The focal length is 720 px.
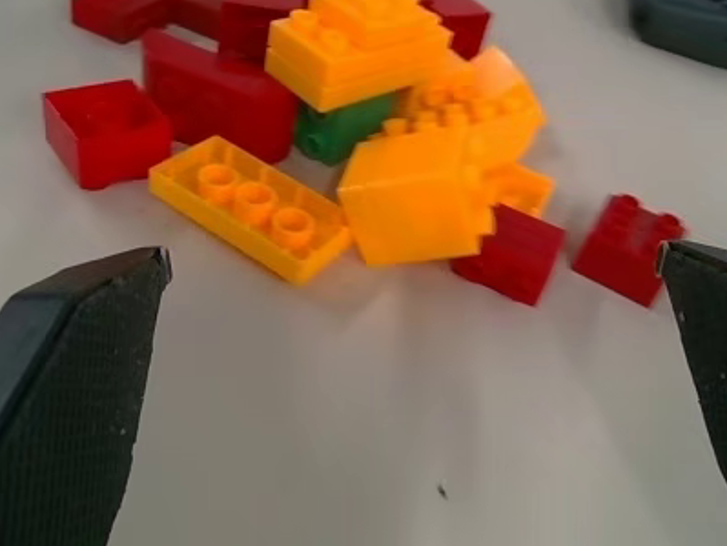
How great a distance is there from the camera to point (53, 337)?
0.07 m

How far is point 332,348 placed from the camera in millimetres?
207

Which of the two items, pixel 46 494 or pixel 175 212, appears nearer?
pixel 46 494

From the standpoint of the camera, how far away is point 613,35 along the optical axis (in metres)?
0.42

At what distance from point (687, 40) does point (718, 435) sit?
379 millimetres

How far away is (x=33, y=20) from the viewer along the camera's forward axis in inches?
11.92

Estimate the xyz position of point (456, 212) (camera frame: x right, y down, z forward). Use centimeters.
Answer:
(2.7, -1.8, 20.7)

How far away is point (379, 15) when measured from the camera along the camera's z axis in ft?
0.75

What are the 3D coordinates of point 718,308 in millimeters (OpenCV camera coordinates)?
(43, 4, 86)

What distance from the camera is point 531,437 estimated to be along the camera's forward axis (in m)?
0.20

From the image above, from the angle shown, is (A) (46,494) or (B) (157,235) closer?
(A) (46,494)

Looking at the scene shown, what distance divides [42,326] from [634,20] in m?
0.42

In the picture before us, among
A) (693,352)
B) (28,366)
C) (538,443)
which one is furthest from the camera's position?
(538,443)

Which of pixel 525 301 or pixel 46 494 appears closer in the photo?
pixel 46 494

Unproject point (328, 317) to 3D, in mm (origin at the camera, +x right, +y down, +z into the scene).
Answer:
(-10, 13, 214)

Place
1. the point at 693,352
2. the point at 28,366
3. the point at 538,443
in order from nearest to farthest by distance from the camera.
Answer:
the point at 28,366 < the point at 693,352 < the point at 538,443

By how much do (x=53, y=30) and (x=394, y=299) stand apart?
0.19 m

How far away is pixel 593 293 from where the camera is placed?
0.24 meters

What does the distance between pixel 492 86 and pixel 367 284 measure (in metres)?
0.09

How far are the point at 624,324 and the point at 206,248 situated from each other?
5.39 inches

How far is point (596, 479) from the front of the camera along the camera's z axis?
0.19 m

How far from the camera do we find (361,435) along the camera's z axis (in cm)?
18.7

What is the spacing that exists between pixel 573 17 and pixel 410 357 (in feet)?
1.01
